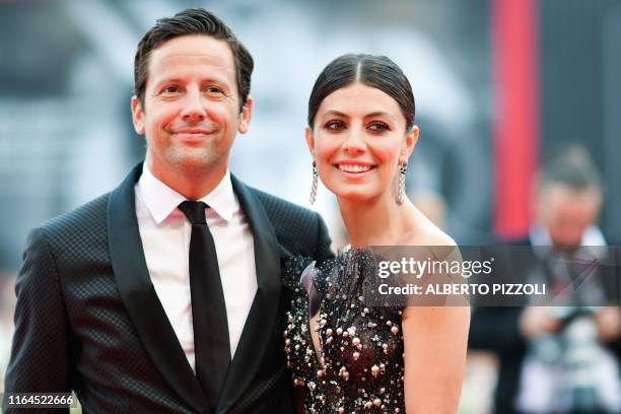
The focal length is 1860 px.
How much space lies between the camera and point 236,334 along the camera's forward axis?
182 inches

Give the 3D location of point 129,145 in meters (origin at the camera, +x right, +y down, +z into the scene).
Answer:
(-1.19, -0.40, 12.27)

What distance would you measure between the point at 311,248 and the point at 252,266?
0.39m

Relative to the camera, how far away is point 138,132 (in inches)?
198

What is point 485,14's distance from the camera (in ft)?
39.0

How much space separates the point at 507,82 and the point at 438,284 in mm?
7602

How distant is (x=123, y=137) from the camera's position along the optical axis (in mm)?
12328

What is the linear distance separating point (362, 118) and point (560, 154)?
6.26 metres

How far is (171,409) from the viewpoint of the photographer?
4.36 meters

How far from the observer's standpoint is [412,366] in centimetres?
426

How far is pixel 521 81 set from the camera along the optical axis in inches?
460

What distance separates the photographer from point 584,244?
23.2 feet

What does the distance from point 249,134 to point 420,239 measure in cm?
765

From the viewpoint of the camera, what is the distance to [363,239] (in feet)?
15.2

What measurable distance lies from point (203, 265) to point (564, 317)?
3.11 metres

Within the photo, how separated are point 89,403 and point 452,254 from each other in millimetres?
955

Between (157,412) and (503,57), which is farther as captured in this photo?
(503,57)

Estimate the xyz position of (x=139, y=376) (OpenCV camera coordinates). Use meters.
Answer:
(-0.40, 0.40, 4.40)

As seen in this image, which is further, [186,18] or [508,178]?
[508,178]

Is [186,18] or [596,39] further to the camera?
[596,39]

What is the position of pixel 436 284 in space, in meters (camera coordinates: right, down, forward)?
(0.29, 0.18, 4.29)
